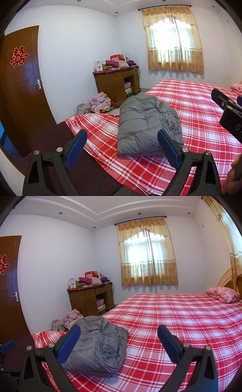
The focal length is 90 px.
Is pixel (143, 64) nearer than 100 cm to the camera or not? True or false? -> false
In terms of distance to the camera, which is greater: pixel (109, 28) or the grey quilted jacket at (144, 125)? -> pixel (109, 28)
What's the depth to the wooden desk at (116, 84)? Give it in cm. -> around 184 cm
